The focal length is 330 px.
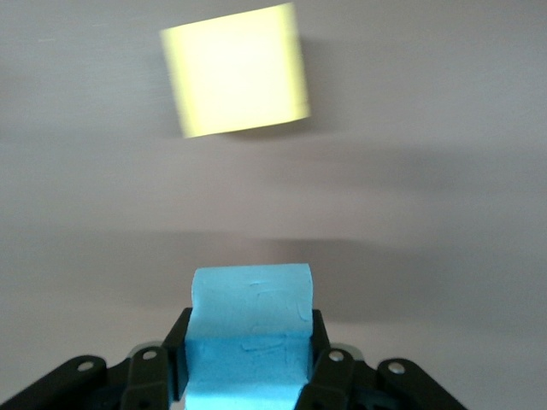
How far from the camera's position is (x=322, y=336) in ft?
0.426

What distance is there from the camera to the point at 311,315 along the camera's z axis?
0.145 m

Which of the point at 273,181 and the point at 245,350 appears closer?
the point at 245,350

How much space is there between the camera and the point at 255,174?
10.06 inches

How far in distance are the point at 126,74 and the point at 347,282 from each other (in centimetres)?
23.6

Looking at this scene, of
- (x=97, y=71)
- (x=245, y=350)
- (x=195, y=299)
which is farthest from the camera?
(x=97, y=71)

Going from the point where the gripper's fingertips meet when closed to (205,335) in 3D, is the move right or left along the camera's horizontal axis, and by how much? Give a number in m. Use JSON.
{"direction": "left", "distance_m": 0.018}

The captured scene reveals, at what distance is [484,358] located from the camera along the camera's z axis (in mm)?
288

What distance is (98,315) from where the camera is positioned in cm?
29.9

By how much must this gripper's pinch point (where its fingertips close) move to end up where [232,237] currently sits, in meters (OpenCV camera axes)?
(-0.024, -0.035, 0.106)

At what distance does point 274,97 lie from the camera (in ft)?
0.592

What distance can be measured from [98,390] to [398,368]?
3.76 inches

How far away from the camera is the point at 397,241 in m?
0.264

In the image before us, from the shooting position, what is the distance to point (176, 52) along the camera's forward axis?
0.592 ft

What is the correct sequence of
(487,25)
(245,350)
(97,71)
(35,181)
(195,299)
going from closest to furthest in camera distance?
1. (245,350)
2. (195,299)
3. (487,25)
4. (97,71)
5. (35,181)

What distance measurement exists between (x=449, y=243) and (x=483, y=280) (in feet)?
0.149

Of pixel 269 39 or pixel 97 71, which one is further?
pixel 97 71

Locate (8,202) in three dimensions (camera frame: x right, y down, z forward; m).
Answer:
(-0.224, -0.004, 0.274)

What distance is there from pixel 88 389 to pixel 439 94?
25.8cm

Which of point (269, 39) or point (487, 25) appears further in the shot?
point (487, 25)

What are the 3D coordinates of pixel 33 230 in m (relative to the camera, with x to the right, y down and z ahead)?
(-0.207, 0.020, 0.280)

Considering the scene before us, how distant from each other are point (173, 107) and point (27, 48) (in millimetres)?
114

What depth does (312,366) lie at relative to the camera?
0.407ft

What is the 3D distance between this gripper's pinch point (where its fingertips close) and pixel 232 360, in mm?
30

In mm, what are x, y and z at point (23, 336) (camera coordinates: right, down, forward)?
(-239, 124, 310)

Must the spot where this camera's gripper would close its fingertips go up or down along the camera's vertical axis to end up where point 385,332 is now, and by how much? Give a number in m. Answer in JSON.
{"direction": "down", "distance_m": 0.050}

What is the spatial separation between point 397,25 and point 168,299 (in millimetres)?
279
